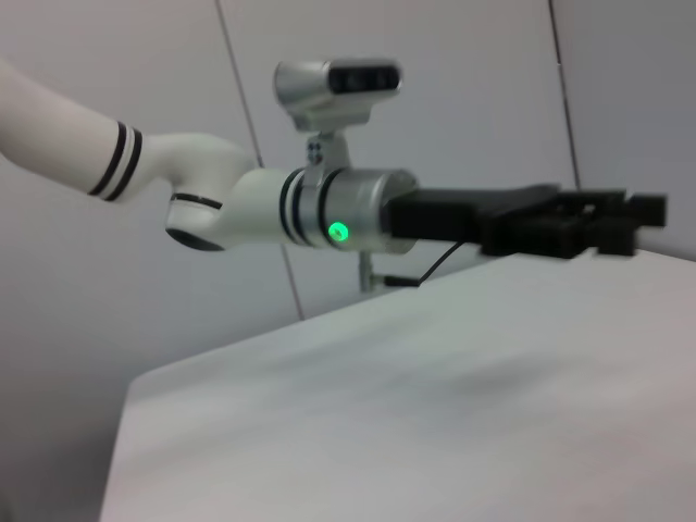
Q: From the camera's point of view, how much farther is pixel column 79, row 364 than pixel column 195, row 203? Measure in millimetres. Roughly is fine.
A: 268 mm.
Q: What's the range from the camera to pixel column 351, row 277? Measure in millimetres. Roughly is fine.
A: 862 mm.
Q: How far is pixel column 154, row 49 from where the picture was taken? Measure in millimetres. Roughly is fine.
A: 761 mm.
